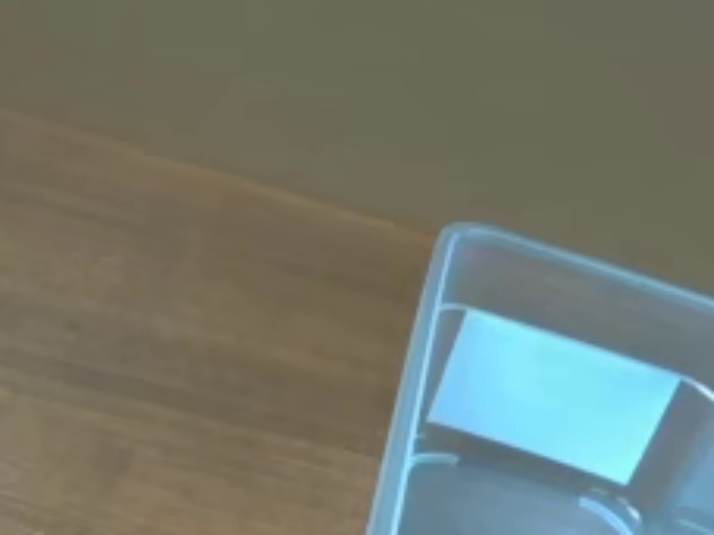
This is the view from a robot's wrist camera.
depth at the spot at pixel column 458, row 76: 59.5 cm
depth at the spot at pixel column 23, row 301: 44.8 cm
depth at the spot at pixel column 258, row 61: 60.3 cm
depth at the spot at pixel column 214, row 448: 39.5 cm
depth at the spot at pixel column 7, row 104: 63.1 cm
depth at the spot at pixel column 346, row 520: 37.8 cm
